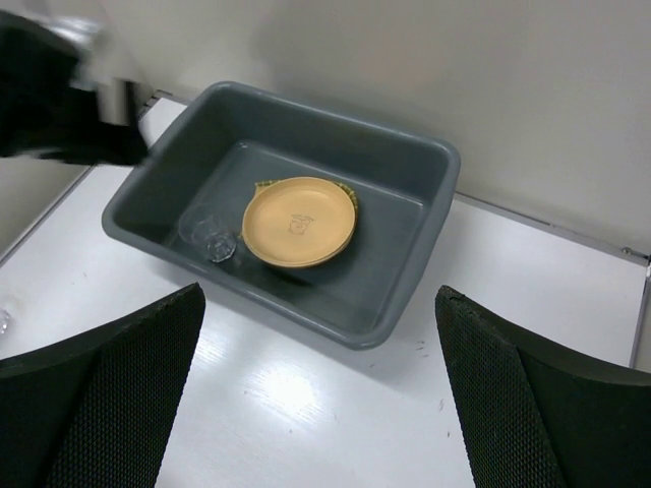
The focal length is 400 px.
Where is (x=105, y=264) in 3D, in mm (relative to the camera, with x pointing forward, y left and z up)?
(779, 451, -47)

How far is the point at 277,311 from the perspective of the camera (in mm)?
556

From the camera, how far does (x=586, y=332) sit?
63.3cm

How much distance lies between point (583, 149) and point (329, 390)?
1.738 feet

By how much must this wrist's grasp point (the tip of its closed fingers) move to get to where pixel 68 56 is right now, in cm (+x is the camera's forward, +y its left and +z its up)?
(19.4, 22.6, 18.0)

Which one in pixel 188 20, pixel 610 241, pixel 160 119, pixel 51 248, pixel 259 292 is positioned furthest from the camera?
pixel 160 119

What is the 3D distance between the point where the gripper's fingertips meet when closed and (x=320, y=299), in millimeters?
551

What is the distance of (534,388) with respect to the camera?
7.4 centimetres

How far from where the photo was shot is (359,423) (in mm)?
603

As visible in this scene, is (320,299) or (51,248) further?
(51,248)

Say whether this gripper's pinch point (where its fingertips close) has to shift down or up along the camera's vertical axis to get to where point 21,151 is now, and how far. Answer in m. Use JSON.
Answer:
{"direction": "up", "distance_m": 0.102}

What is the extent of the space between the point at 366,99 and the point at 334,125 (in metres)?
0.073

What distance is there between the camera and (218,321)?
702 millimetres

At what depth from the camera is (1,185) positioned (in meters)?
0.803

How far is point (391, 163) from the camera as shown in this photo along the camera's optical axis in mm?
728

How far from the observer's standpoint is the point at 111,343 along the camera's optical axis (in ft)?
0.291

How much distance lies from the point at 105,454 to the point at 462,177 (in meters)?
0.750

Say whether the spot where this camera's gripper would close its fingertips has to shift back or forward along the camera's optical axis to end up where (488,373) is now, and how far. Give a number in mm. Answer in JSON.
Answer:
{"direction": "back", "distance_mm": 53}

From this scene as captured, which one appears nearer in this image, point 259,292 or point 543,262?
point 259,292

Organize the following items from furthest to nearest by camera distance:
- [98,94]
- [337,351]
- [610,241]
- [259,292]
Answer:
[610,241] → [337,351] → [259,292] → [98,94]

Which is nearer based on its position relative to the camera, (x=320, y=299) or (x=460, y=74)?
(x=460, y=74)

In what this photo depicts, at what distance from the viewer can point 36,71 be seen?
0.336m

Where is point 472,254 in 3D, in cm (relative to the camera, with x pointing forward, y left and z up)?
(71.5, -24.7, -2.4)

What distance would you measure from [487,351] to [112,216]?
68.6cm

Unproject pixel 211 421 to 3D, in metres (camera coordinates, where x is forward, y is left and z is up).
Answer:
(0.624, 0.194, -0.284)

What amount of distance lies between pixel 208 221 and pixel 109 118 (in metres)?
0.355

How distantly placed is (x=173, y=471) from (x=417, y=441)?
369 mm
